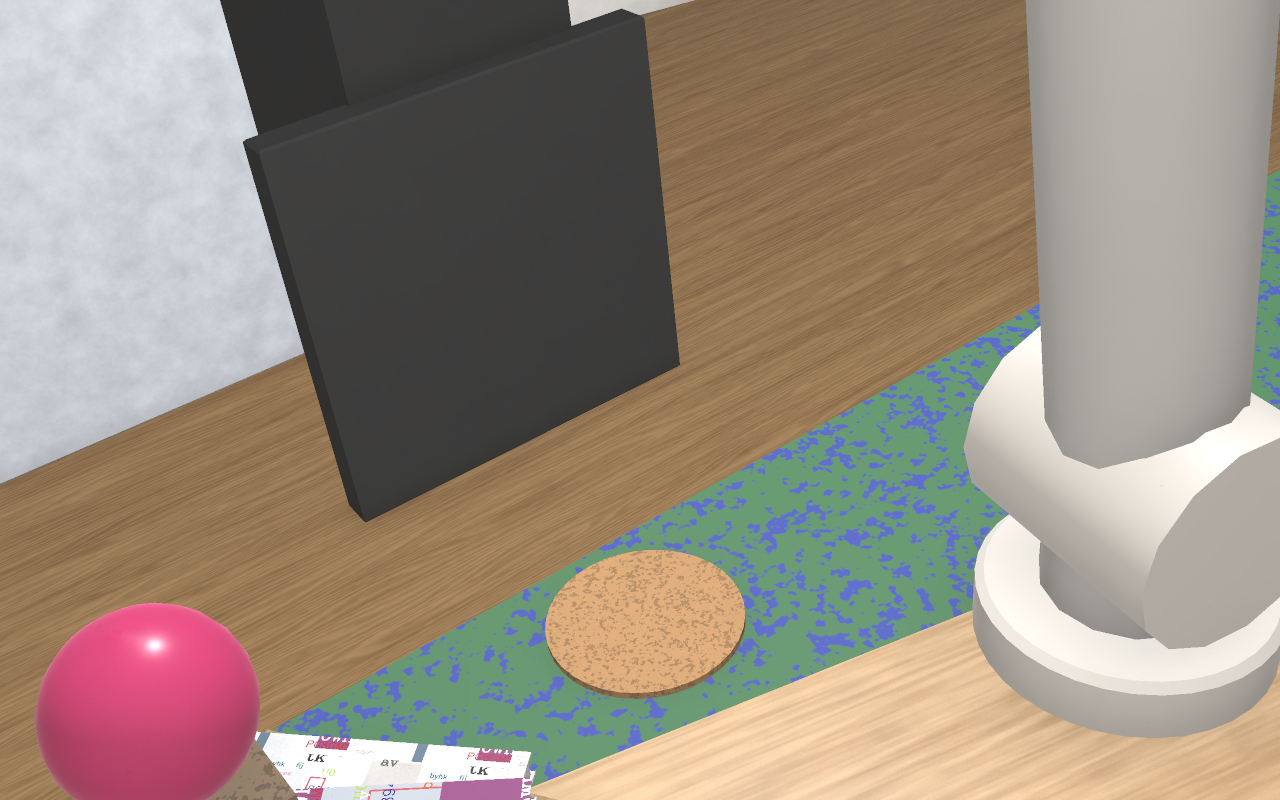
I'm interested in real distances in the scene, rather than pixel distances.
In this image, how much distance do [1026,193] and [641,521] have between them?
1243 mm

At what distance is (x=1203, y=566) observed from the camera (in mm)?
542

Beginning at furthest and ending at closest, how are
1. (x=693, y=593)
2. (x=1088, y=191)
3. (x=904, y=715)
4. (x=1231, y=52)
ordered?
1. (x=693, y=593)
2. (x=904, y=715)
3. (x=1088, y=191)
4. (x=1231, y=52)

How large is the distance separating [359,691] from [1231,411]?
417 mm

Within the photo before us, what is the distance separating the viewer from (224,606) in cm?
202.1

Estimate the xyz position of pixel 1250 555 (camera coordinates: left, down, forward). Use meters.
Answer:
(-0.250, 0.064, 0.554)

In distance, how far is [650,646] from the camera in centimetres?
66.5

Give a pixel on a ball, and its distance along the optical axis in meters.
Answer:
(148,707), 0.396 meters

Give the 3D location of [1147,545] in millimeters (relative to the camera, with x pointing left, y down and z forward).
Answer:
(-197, 56, 526)

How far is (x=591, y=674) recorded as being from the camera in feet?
2.144

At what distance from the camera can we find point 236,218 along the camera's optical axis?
2.383m

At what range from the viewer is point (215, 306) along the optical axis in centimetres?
243.1

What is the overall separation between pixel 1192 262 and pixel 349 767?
0.390 m

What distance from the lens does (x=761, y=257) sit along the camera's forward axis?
2.706 metres

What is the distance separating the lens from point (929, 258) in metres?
2.636

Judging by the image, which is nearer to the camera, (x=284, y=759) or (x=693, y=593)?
(x=284, y=759)

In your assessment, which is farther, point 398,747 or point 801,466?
point 801,466

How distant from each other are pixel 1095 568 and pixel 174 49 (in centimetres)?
199.4
